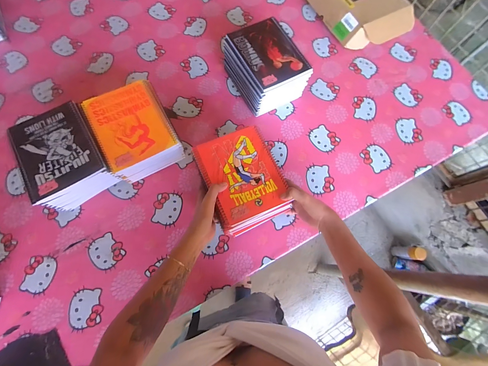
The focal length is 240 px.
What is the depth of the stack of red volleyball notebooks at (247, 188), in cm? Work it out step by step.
Opposite edges: (226, 134), (261, 223)
Actual size ≈ 21.3 cm
Size in pixels = sqrt((261 - 226)^2 + (223 - 134)^2) = 96 px
Depth = focal length * actual size / size in pixels = 240 * 21.3 / 96 = 53.2 cm
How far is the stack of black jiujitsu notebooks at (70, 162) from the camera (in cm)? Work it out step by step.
Opposite edges: (33, 117), (81, 204)
Actual size ≈ 23.8 cm
Size in pixels = sqrt((81 - 33)^2 + (204 - 117)^2) = 99 px
Depth = focal length * actual size / size in pixels = 240 * 23.8 / 99 = 57.7 cm
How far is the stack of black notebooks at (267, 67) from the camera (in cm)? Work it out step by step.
Opposite edges: (242, 28), (290, 102)
Actual size ≈ 24.7 cm
Size in pixels = sqrt((290 - 242)^2 + (102 - 28)^2) = 88 px
Depth = focal length * actual size / size in pixels = 240 * 24.7 / 88 = 67.4 cm
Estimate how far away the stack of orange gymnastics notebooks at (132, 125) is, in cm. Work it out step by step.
Opposite edges: (114, 89), (152, 173)
Actual size ≈ 22.9 cm
Size in pixels = sqrt((152 - 114)^2 + (173 - 89)^2) = 92 px
Depth = focal length * actual size / size in pixels = 240 * 22.9 / 92 = 59.7 cm
